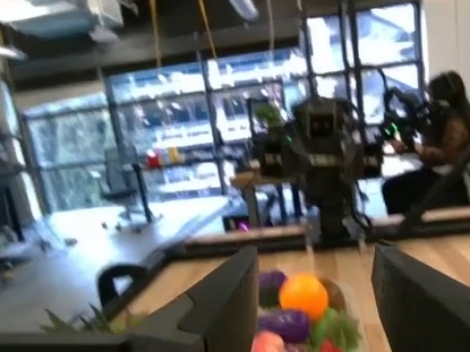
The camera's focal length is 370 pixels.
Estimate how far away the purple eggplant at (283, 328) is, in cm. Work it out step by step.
True size ≈ 2.9 cm
Edges: (283, 310), (283, 340)
Size in pixels = 340 − 310 = 30 px
Depth = focal length × true size / size in pixels = 370 × 2.9 / 30 = 35.8 cm
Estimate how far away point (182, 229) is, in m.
3.890
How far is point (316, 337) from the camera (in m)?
0.359
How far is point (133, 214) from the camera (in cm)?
467.3
